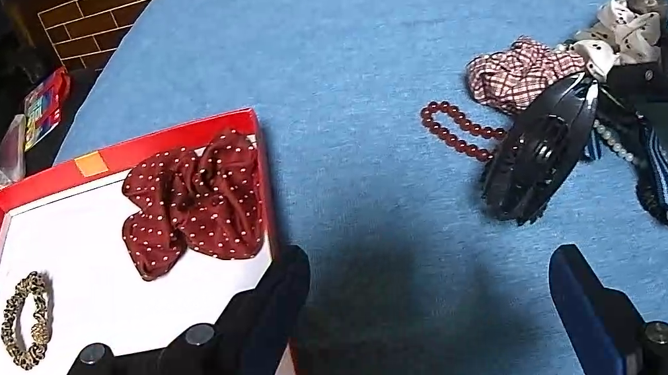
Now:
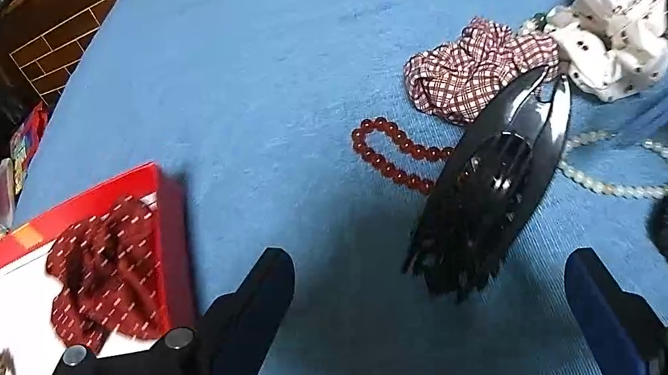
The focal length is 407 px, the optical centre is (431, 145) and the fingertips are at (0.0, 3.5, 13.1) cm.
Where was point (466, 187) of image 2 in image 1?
[518, 154]
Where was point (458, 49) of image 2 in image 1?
[512, 56]
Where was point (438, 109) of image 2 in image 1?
[494, 99]
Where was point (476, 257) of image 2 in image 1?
[521, 209]
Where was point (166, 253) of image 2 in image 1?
[264, 182]
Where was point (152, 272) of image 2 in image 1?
[249, 196]
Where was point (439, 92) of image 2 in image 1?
[499, 85]
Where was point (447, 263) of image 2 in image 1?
[500, 211]
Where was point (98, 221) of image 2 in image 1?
[190, 151]
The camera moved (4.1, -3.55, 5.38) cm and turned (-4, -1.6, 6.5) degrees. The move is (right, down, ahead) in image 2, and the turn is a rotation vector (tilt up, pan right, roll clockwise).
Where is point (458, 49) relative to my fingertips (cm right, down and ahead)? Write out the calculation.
Same point in image 1: (512, 56)
Lens distortion: small
With the camera's turn undone = (512, 56) rotated by (4, 1.6, -6.5) degrees = (513, 16)
Disparity in x = 513 - 458 = 55 px
Pixels from centre = 513 - 431 = 82 px
Depth = (focal length * move right - pixels from centre * move ahead) / disparity = (407 * 4.1 - 82 * 5.38) / 55 = (1668.7 - 441.16) / 55 = 1227.54 / 55 = 22.3 cm
Right of the camera = (x - centre x) * depth / focal length = (458 - 431) * 22.3 / 407 = 1.5 cm
Down from the camera = (y - centre y) * depth / focal length = (49 - 145) * 22.3 / 407 = -5.3 cm
From the fingertips = (right, down, depth) - fingertips = (1.5, -5.3, 22.3) - (0.0, 3.5, 13.1) = (1.5, -8.8, 9.2) cm
If I closed now, would that point be between the fingertips? no
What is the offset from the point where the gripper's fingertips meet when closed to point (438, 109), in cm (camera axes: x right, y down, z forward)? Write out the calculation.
Same point in image 1: (494, 99)
Lens distortion: small
With the camera's turn undone = (494, 99) rotated by (4, 1.6, -6.5) degrees = (499, 62)
Disparity in x = 499 - 438 = 61 px
Pixels from centre = 499 - 431 = 68 px
Depth = (focal length * move right - pixels from centre * move ahead) / disparity = (407 * 4.1 - 68 * 5.38) / 61 = (1668.7 - 365.84) / 61 = 1302.86 / 61 = 21.4 cm
Right of the camera = (x - centre x) * depth / focal length = (438 - 431) * 21.4 / 407 = 0.4 cm
Down from the camera = (y - centre y) * depth / focal length = (109 - 145) * 21.4 / 407 = -1.9 cm
From the fingertips = (right, down, depth) - fingertips = (0.4, -1.9, 21.4) - (0.0, 3.5, 13.1) = (0.4, -5.4, 8.3) cm
If I closed now, would that point be between the fingertips? no
